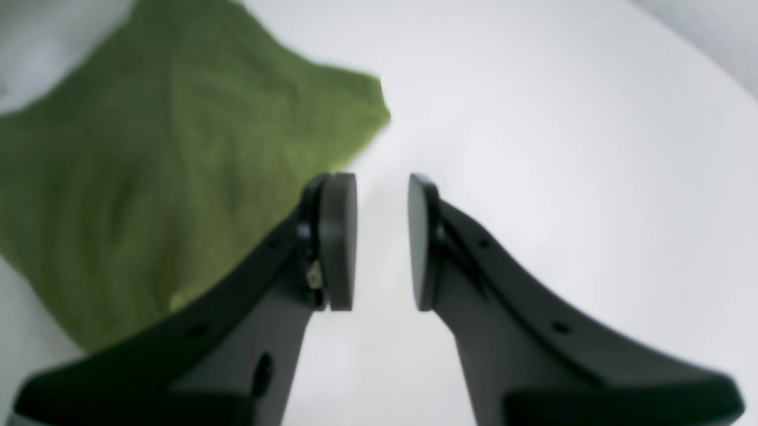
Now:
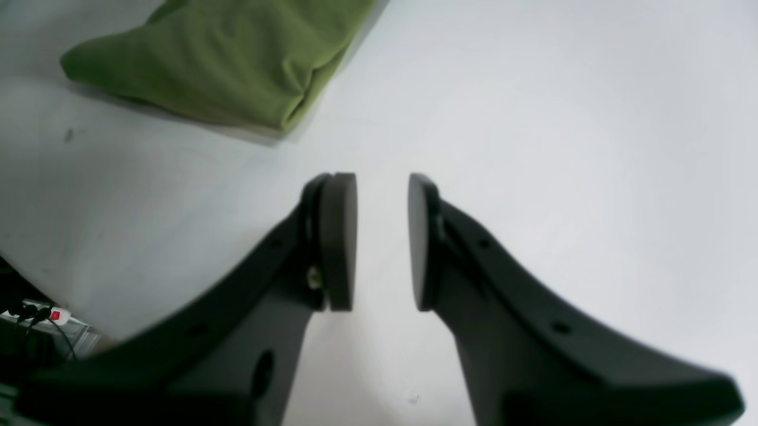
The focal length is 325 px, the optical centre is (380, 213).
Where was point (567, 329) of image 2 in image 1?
on the gripper
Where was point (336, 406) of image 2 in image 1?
out of view
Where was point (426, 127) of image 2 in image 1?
[314, 403]
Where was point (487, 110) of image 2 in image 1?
[381, 403]
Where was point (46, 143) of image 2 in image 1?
out of view
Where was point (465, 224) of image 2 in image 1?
on the gripper
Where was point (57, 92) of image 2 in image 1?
out of view
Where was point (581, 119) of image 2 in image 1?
out of view
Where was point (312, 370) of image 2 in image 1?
out of view
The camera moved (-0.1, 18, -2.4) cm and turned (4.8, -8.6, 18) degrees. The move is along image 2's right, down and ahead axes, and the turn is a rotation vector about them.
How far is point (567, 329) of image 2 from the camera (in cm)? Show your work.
In image 1: it moves with the camera, so can't triangulate
Depth by eye ~ 5.6 cm
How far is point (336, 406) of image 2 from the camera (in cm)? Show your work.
In image 1: out of view, so can't triangulate
Depth by eye ~ 14.3 cm
